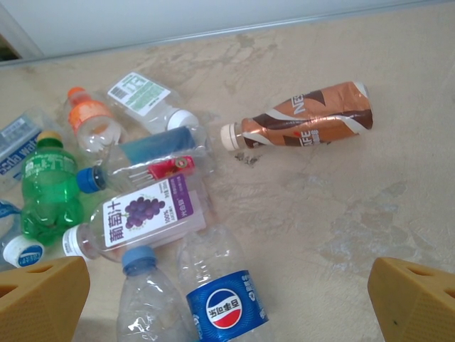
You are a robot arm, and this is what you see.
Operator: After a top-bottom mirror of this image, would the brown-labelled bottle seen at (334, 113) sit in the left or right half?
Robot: right
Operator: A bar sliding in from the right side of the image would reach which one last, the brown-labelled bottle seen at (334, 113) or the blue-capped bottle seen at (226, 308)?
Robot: the blue-capped bottle
